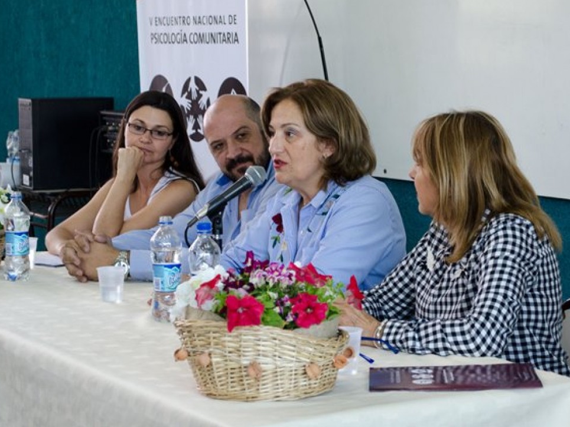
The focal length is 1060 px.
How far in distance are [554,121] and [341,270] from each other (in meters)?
1.11

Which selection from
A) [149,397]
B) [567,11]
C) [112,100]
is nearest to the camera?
[149,397]

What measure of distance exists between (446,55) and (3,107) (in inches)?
206

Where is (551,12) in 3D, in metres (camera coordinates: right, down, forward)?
(0.85, -0.64, 3.37)

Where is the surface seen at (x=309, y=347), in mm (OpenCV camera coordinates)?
(41, 221, 1752)

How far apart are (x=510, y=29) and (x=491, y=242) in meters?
1.54

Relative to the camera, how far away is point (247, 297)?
68.1 inches

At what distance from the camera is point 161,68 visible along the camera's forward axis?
5.10 m

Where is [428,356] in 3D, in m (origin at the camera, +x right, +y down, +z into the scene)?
(0.28, 0.28, 2.07)

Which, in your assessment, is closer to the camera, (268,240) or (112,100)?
(268,240)

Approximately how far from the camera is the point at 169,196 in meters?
3.70

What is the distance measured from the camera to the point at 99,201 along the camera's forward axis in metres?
3.96

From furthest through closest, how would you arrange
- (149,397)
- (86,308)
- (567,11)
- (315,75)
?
(315,75), (567,11), (86,308), (149,397)

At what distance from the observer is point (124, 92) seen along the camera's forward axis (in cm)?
653

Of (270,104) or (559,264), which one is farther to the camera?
(559,264)

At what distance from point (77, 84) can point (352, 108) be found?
4.62m

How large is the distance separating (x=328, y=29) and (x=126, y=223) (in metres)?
1.27

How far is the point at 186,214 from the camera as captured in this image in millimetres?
3580

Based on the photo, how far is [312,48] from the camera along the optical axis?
443cm

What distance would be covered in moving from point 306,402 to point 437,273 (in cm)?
75

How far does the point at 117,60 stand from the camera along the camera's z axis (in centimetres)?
661

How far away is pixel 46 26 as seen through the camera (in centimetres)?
752

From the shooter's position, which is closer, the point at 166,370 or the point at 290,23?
the point at 166,370
